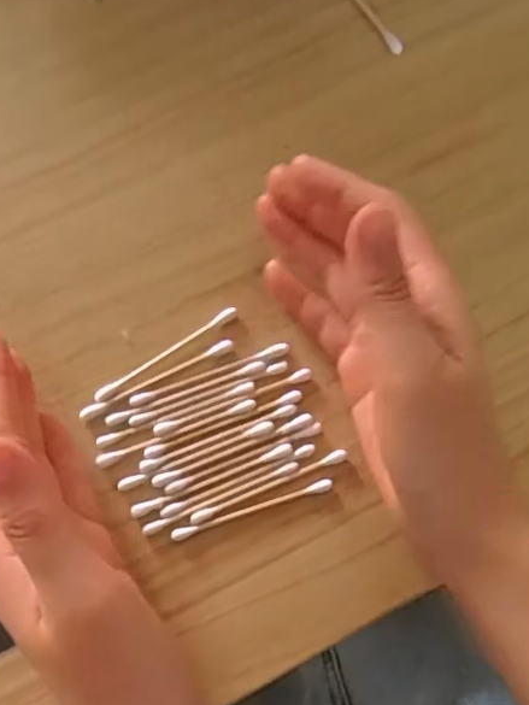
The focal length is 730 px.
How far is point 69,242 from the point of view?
326 millimetres

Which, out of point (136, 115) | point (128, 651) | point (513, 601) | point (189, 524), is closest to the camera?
point (128, 651)

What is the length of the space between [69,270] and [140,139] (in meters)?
0.067

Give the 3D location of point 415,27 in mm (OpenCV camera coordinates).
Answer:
(69, -149, 358)

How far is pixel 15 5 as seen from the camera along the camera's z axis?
34.7cm

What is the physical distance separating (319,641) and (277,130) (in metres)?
0.226

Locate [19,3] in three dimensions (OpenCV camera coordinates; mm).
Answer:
(-112, -158, 347)

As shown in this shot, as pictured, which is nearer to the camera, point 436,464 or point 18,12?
point 436,464

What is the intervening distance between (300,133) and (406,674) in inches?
10.01

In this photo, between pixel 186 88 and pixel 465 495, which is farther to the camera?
pixel 186 88

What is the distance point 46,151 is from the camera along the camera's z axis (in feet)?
1.095

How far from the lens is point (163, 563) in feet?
0.989

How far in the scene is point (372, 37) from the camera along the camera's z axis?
355mm

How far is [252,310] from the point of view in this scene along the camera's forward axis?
1.066 ft

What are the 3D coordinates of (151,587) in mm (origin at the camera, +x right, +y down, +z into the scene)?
(-47, 98, 297)

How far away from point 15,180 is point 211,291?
100 millimetres

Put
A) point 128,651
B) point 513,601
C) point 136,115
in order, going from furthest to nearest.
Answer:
point 136,115
point 513,601
point 128,651

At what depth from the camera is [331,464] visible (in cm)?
31.4

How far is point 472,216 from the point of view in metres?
0.339

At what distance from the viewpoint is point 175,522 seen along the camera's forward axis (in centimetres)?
30.4

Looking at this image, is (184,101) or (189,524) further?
(184,101)

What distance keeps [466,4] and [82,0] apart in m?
0.178

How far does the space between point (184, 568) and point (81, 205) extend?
0.542 ft
